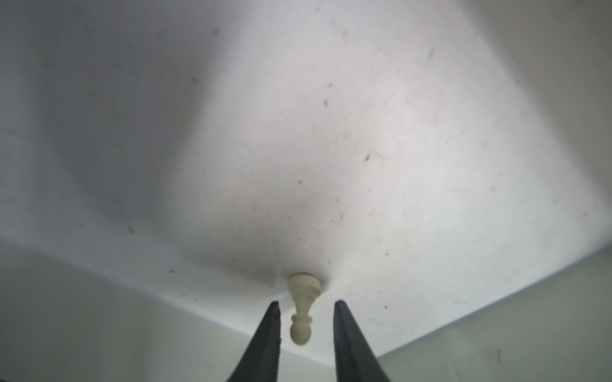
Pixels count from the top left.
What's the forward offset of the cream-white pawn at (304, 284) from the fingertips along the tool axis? about 0.008 m
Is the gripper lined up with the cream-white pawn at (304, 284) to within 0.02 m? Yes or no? yes
